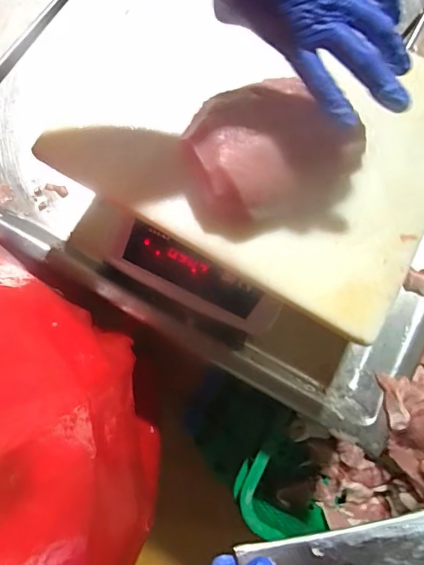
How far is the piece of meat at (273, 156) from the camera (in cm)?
40.6
